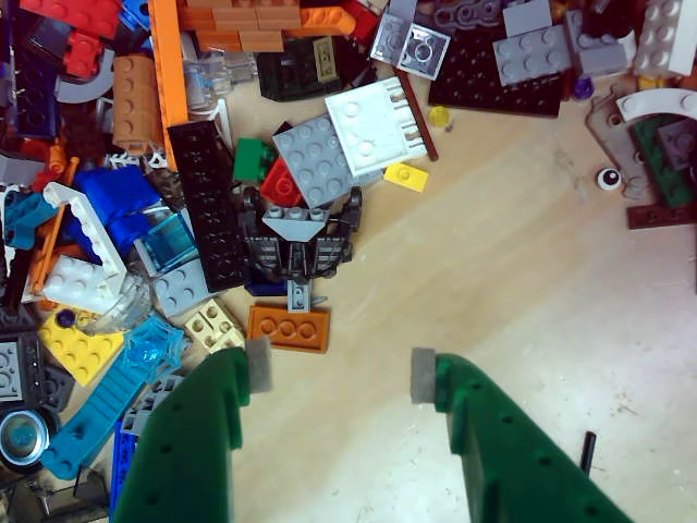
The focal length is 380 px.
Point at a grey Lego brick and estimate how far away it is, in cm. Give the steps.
Pixel: (310, 151)
Opposite edges: (300, 125), (331, 201)
Apparent span = √((331 - 300)² + (201 - 125)²) = 82 px
Real span ≈ 4.0 cm
Depth = focal length · real span / apparent span = 380 · 4.0 / 82 = 18.5 cm
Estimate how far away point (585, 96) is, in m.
0.18
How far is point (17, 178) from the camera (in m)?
0.18
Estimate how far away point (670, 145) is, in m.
0.17
